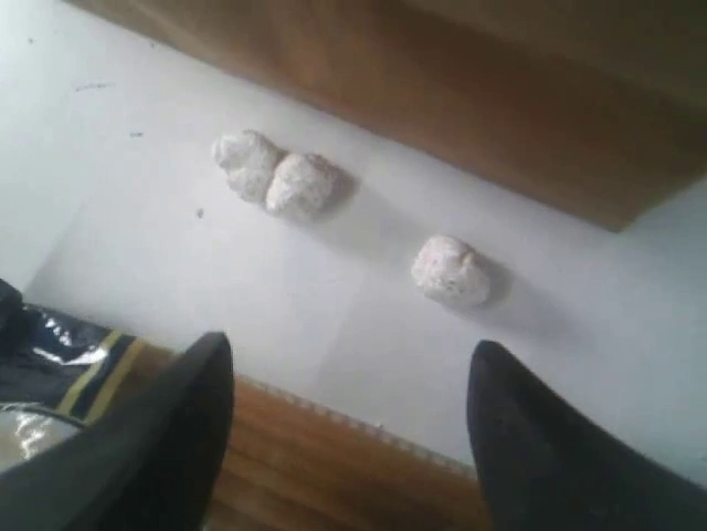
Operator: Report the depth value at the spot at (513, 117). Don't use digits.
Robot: Four inches
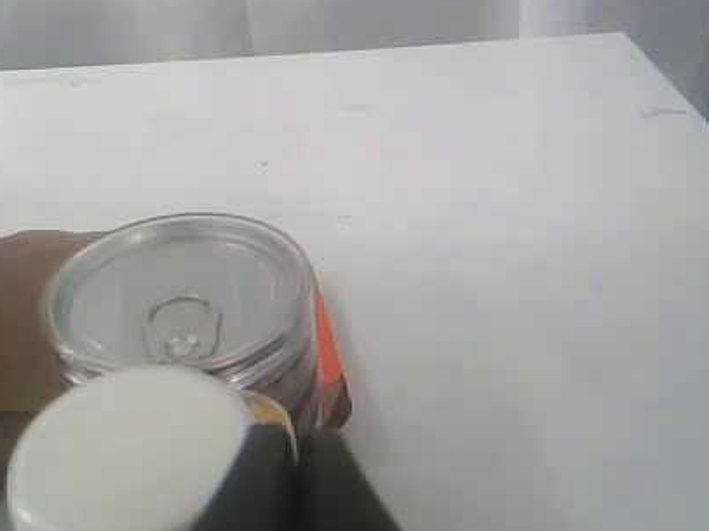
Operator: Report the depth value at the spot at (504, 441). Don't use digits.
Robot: Thirteen inches
